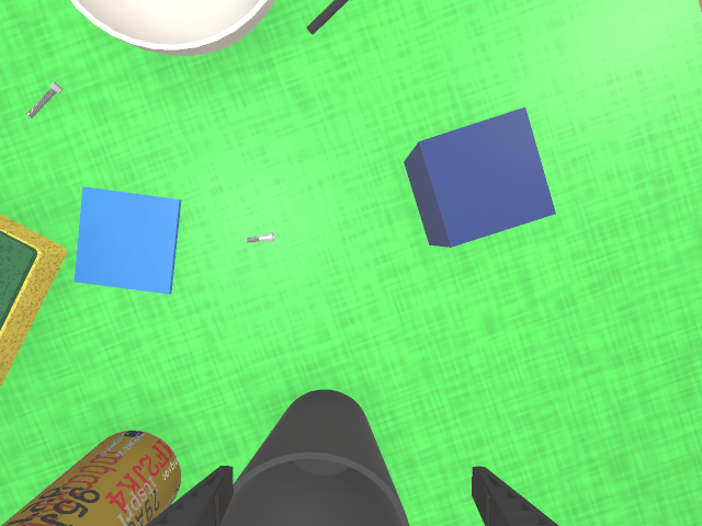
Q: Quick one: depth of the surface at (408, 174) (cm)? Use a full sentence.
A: The z-distance from the camera to the surface at (408, 174) is 27.5 centimeters.
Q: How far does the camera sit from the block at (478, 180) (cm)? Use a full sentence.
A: Relative to the camera, the block at (478, 180) sits at a depth of 22.0 centimeters.
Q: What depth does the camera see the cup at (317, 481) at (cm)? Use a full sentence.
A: The distance between the lens and the cup at (317, 481) is 28.2 centimeters.
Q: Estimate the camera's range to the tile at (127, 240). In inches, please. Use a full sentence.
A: Seen from the camera, the tile at (127, 240) lies at a depth of 10.9 inches.
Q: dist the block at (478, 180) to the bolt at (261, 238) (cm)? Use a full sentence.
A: Measured in 3D, the distance from the block at (478, 180) to the bolt at (261, 238) is 14.5 centimeters.
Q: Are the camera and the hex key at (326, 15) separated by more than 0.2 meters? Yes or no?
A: Yes.
